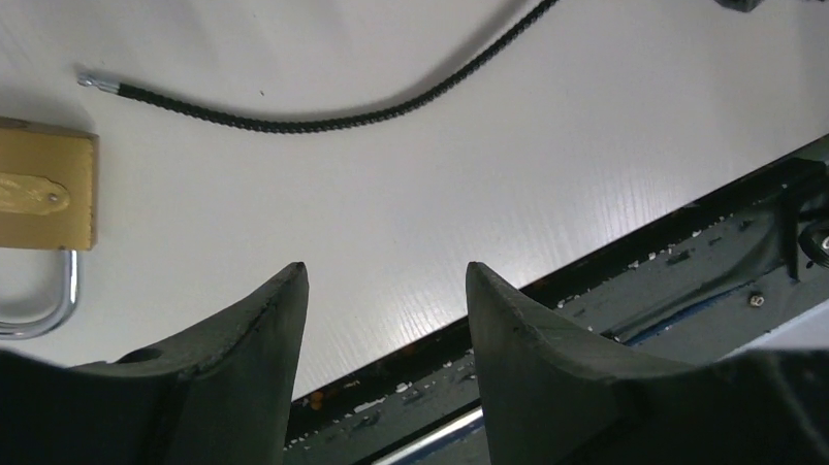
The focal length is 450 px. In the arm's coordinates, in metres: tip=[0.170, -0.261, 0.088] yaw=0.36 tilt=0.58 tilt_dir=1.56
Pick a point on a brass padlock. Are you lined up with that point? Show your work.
Brass padlock: pixel (25, 163)
Going straight down, the gripper lands at: (351, 200)
Gap right in the picture ≈ -0.130 m
Gap up in the picture ≈ 0.030 m
Picture right, in the arm's axes = (cos(yaw), sin(yaw)) = (cos(0.36), sin(0.36)) = (0.936, 0.352)
Picture up, in the arm's axes = (-sin(yaw), cos(yaw)) = (-0.352, 0.936)
Move = gap right × picture right + gap up × picture up = -0.130 × (0.936, 0.352) + 0.030 × (-0.352, 0.936) = (-0.132, -0.018) m
New position = tip + move = (0.170, -0.261) + (-0.132, -0.018) = (0.038, -0.279) m
Length of the move = √((-0.132)² + (-0.018)²) = 0.133 m
Lined up (within 0.02 m)? 0.133 ≥ 0.02, so no
